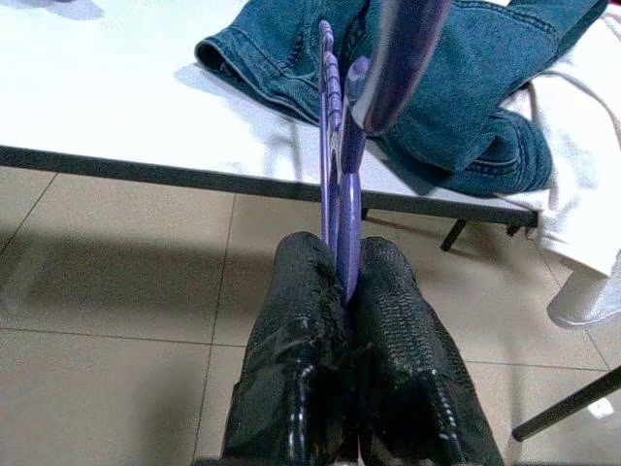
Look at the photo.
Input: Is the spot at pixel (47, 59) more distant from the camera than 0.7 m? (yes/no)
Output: no
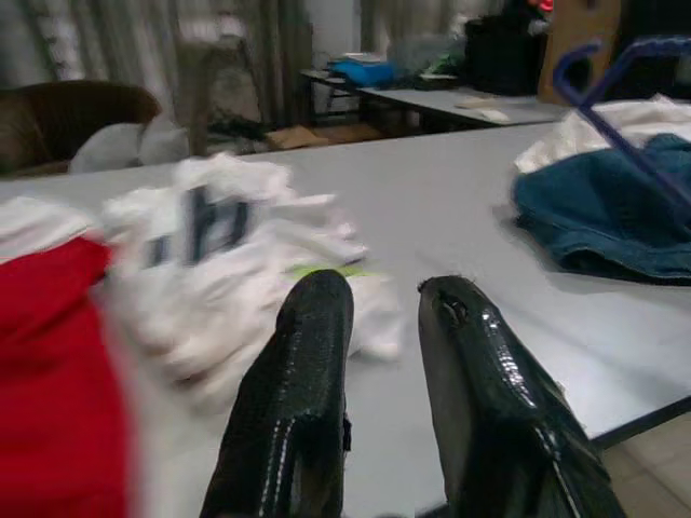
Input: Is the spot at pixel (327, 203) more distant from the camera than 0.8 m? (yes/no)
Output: no
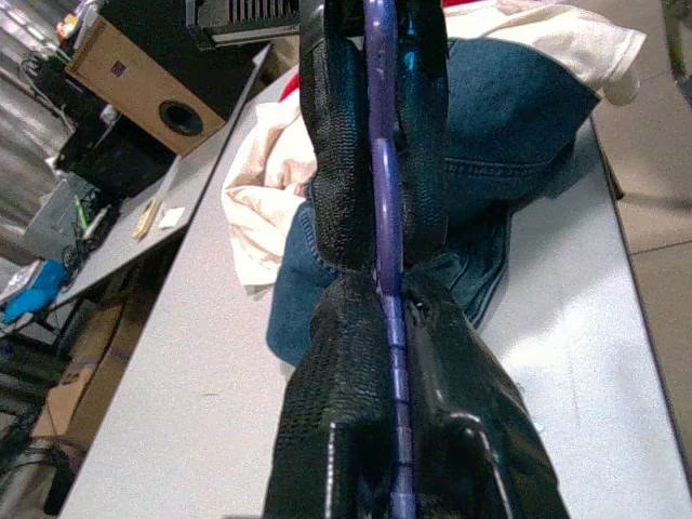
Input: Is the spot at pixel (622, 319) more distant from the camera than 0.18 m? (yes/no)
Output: yes
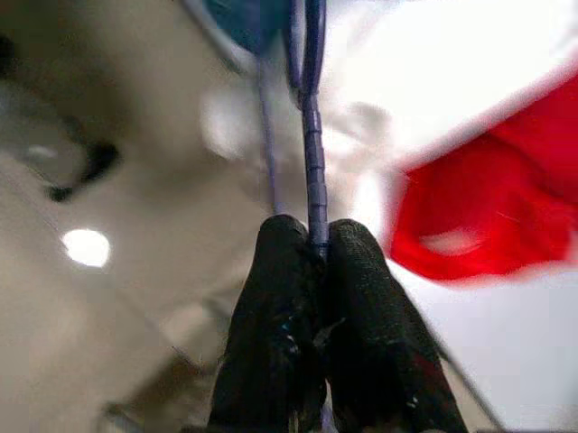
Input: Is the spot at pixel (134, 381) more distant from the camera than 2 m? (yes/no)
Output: no
